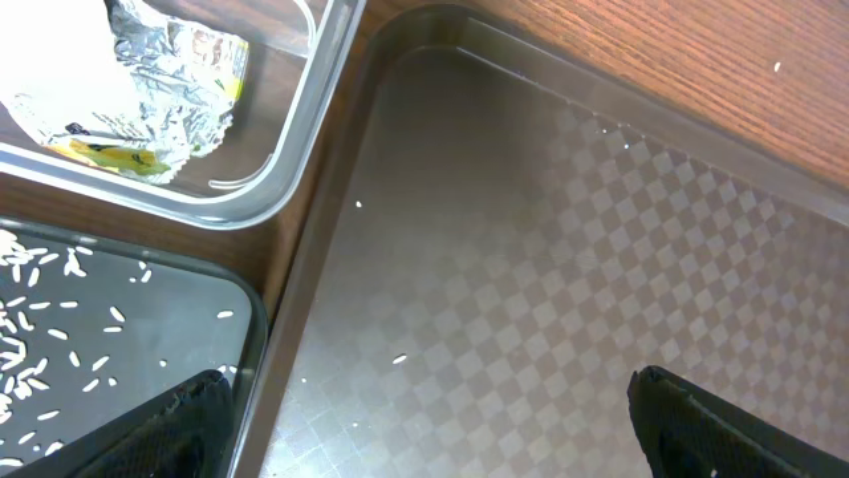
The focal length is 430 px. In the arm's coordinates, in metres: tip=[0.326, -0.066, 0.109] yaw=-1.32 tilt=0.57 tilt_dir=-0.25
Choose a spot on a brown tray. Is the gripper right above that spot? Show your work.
Brown tray: pixel (559, 240)
Spot straight below the gripper: (353, 318)
Gap right in the image ≈ 0.111 m
Gap up in the image ≈ 0.039 m
Image right, in the arm's axes = (cos(yaw), sin(yaw)) = (cos(-1.32), sin(-1.32)) = (0.248, -0.969)
Image up, in the arm's axes = (-sin(yaw), cos(yaw)) = (0.969, 0.248)
Move = gap right · image right + gap up · image up = 0.111 · (0.248, -0.969) + 0.039 · (0.969, 0.248) = (0.065, -0.098) m
Target = tip + move = (0.326, -0.066) + (0.065, -0.098) = (0.391, -0.164) m
Distance to move = √(0.065² + (-0.098)²) = 0.118 m
Lined up (within 0.02 m)? 0.118 ≥ 0.02, so no
